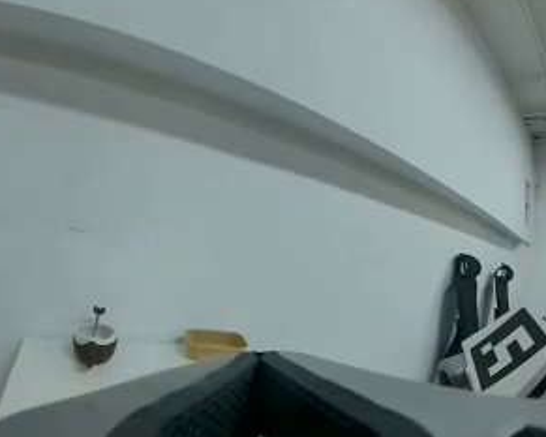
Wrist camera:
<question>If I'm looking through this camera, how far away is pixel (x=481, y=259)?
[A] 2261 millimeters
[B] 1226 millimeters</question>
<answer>A</answer>
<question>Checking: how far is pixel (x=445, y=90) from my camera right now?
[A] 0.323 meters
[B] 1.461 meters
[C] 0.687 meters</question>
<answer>B</answer>
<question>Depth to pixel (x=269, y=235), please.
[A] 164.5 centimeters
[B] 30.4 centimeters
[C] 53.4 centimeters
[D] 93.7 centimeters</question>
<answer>D</answer>
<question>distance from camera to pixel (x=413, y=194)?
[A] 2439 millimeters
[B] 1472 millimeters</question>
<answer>B</answer>
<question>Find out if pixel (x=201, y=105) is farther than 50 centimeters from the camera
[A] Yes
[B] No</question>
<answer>A</answer>
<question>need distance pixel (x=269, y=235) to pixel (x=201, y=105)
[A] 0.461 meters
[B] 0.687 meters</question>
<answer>A</answer>
